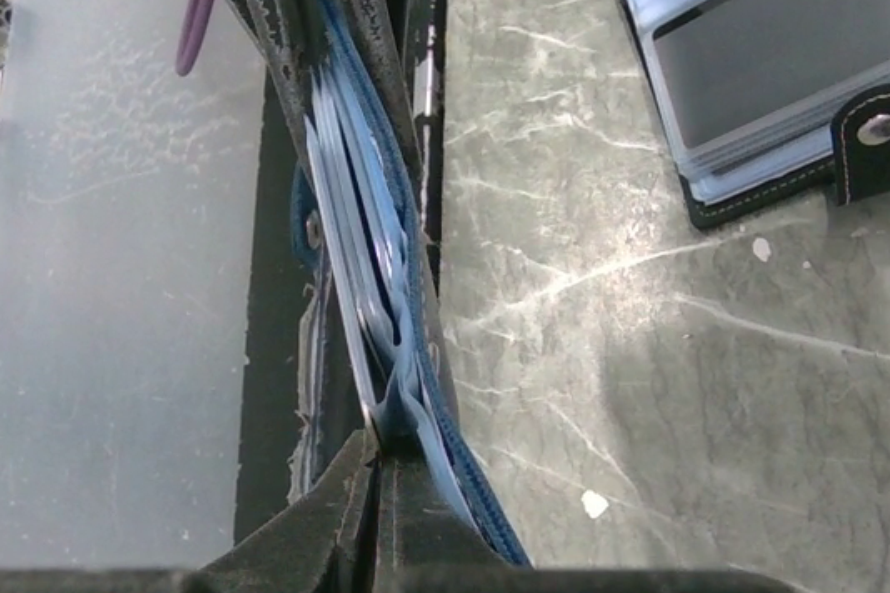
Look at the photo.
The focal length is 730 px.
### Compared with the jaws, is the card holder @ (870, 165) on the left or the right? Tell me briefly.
I'd say right.

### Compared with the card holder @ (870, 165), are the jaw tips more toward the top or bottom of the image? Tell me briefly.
The jaw tips are closer to the bottom edge than the card holder @ (870, 165).

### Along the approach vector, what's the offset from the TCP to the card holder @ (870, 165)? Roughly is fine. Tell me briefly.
Still 4in.

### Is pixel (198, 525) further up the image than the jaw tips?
No.

